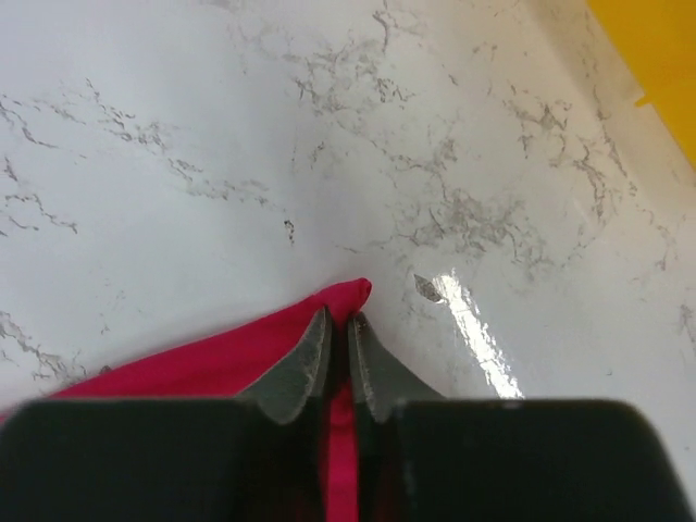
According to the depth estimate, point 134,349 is 6.5 inches from the camera.
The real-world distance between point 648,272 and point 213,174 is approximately 6.3 inches.
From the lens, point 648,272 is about 5.9 inches away.
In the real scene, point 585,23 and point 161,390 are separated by 8.0 inches, point to point.
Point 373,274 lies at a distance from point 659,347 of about 4.2 inches.
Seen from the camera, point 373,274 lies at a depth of 6.2 inches.
